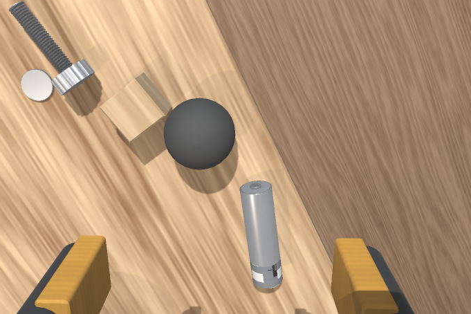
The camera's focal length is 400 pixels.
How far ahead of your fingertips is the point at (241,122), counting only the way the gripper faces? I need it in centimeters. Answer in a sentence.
The remaining forward travel before the fingers are even with the point at (241,122) is 15.2 centimeters.
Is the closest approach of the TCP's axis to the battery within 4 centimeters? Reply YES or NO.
NO
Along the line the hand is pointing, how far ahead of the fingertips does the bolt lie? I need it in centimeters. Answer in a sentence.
The fingertips would draw even with the bolt after a forward move of 13.4 centimeters.
